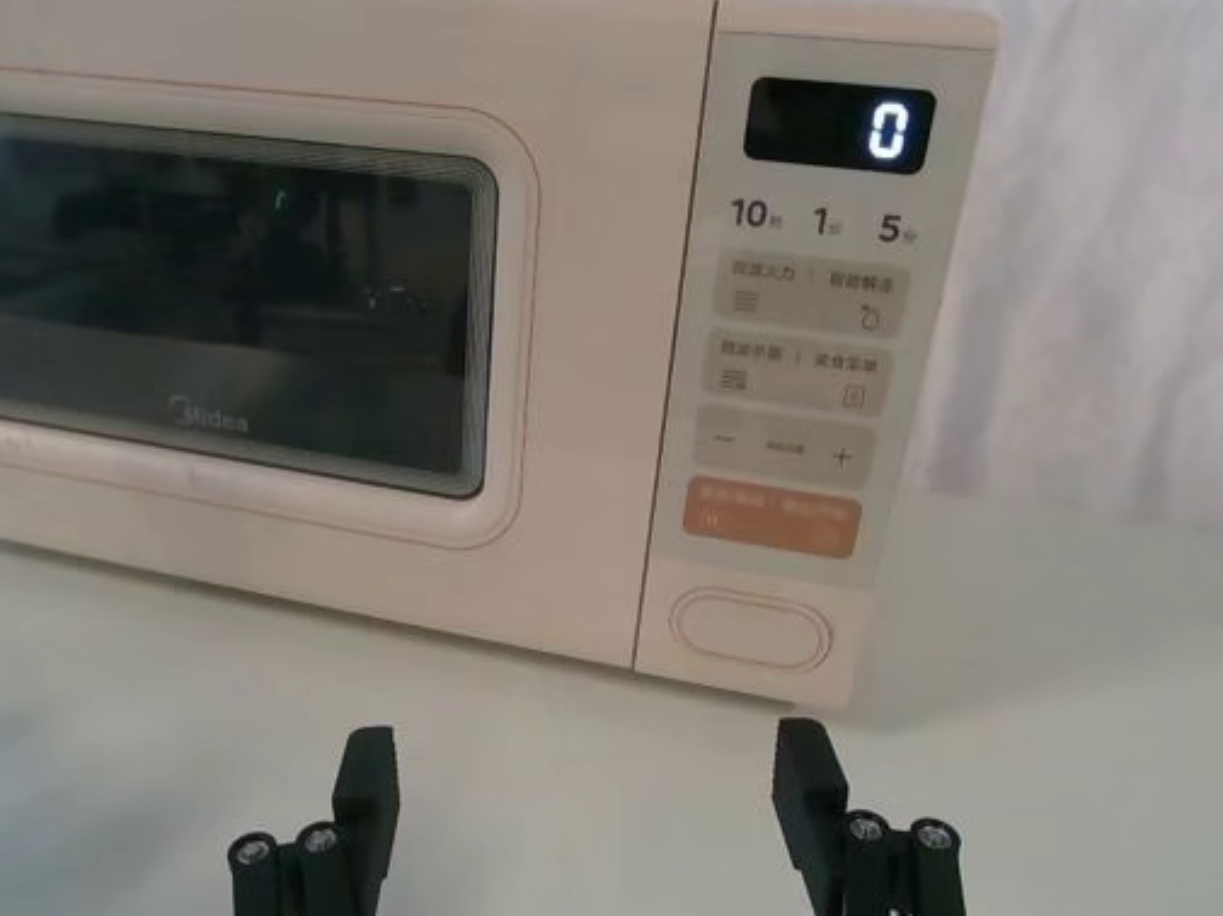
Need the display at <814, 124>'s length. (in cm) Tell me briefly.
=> About 5.1 centimeters.
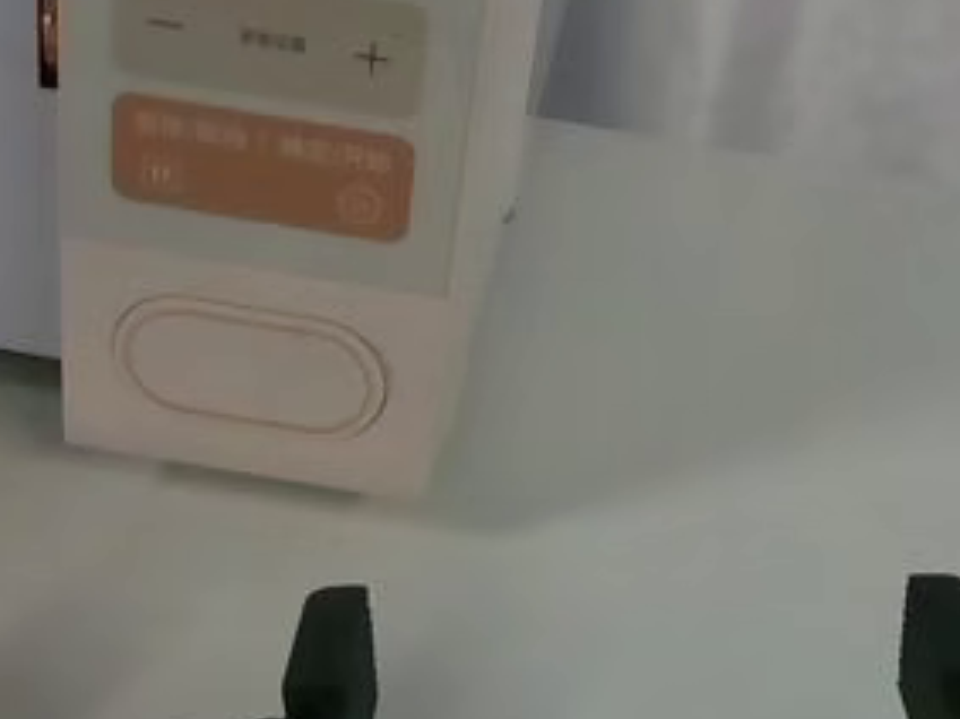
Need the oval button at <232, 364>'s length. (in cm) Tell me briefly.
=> About 5.7 centimeters.
